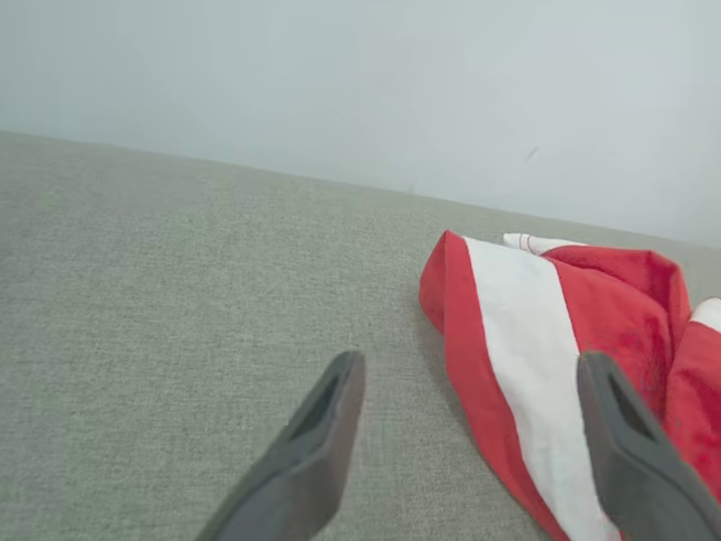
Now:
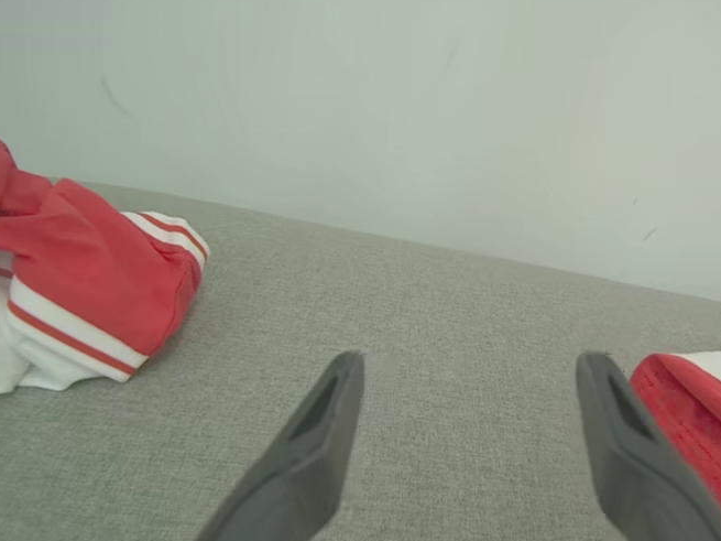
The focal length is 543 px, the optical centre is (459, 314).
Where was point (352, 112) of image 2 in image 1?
[172, 10]
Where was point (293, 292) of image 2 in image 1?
[77, 243]
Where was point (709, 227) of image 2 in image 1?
[585, 147]
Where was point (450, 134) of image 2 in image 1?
[297, 40]
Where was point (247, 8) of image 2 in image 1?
out of view
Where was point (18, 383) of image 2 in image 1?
out of view
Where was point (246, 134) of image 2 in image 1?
[35, 38]
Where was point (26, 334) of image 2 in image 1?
out of view
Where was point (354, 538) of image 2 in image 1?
out of view
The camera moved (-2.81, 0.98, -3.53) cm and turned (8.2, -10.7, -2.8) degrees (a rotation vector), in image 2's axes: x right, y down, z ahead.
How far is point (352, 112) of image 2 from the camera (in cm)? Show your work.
Match in image 1: (172, 10)
Lens distortion: too large to triangulate
Depth ≈ 51.5 cm
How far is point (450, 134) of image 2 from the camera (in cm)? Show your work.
Match in image 1: (297, 40)
Lens distortion: small
Without the rotation = (297, 40) rotated by (-8.2, 10.7, 2.8) degrees = (419, 134)
Shift in x = 419 − 450 = -31 px
Pixels from centre = 419 − 459 = -40 px
Depth = (focal length × move right − pixels from centre × move ahead) / shift = (543 × (-2.81) − (-40) × (-3.53)) / (-31) = (-1525.83 − 141.2) / (-31) = -1667.03 / (-31) = 53.8 cm
